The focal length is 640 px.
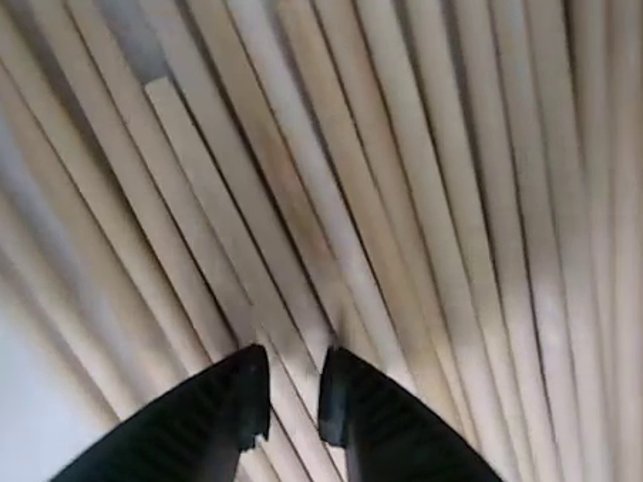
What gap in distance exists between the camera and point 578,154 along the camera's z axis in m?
0.133

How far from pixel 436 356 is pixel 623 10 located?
79mm

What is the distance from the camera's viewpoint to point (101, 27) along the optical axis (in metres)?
0.109

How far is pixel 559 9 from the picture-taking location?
0.394 ft

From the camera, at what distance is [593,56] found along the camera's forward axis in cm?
12.5

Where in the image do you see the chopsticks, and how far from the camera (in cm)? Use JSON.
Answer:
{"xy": [399, 204], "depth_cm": 13.1}

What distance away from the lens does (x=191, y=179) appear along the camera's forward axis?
0.122 metres

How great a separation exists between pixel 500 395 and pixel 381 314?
40 millimetres

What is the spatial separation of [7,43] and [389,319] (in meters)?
0.091

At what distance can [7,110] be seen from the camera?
0.112 m

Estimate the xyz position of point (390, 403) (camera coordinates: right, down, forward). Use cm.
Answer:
(1.1, 2.7, 10.7)

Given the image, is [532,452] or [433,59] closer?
[433,59]

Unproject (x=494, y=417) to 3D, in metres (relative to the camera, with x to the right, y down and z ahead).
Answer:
(0.042, 0.043, 0.158)

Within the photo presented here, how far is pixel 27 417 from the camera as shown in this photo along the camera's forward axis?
5.35 inches

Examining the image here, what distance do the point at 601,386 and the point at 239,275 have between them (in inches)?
3.72

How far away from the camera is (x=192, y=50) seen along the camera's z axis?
113 millimetres

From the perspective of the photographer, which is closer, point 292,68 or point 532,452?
point 292,68

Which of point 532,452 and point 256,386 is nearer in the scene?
point 256,386
